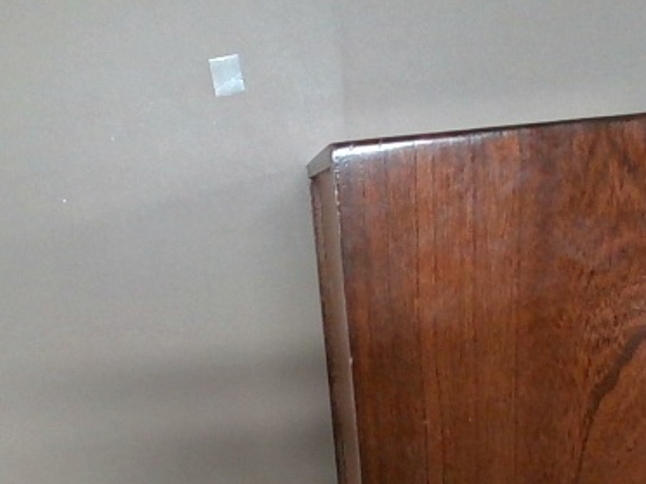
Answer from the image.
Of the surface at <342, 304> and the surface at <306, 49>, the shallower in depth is the surface at <342, 304>.
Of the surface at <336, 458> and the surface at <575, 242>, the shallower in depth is the surface at <575, 242>.
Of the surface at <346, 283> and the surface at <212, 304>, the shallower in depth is the surface at <346, 283>.
